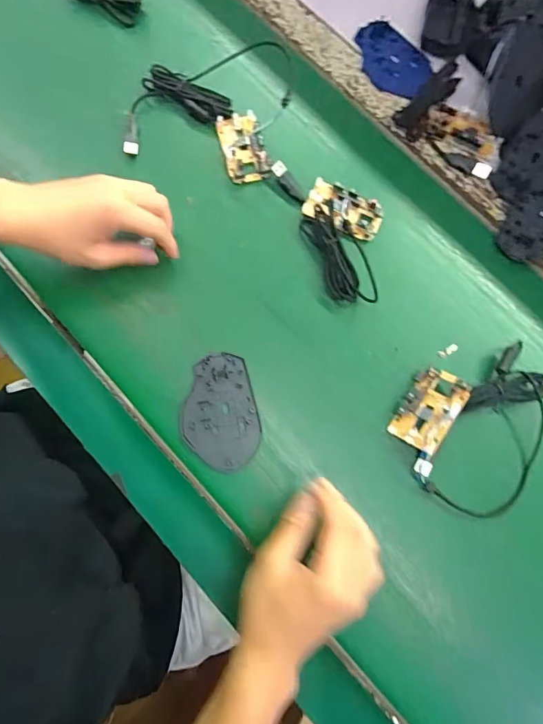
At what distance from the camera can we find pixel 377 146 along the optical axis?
19.13 inches

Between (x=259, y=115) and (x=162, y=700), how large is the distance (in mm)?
858

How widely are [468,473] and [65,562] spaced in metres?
0.364

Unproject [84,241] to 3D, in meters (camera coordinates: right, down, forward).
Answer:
(-0.161, -0.103, 0.355)

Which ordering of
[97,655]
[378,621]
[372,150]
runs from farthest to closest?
[372,150]
[378,621]
[97,655]

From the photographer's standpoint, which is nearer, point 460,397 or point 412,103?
point 460,397

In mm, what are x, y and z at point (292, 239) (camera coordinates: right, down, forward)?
(20, -128, 450)

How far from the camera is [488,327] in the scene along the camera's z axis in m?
0.459

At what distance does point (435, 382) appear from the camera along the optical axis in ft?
1.382

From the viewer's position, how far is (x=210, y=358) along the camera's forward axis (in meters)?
0.412

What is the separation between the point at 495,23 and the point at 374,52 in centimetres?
14.4

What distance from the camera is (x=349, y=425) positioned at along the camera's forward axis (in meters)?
0.421

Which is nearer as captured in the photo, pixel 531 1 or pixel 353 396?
pixel 353 396

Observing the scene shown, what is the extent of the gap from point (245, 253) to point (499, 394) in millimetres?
284

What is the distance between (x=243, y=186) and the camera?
1.517ft

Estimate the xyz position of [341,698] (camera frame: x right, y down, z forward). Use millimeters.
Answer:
(58, 285, 355)

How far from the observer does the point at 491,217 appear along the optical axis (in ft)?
1.578

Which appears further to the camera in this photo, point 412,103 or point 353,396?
point 412,103

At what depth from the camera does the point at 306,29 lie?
51.2 cm

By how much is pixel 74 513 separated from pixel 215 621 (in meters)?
0.277

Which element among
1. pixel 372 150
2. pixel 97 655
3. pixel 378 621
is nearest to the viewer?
pixel 97 655

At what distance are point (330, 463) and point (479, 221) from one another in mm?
308

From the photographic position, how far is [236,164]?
0.464m
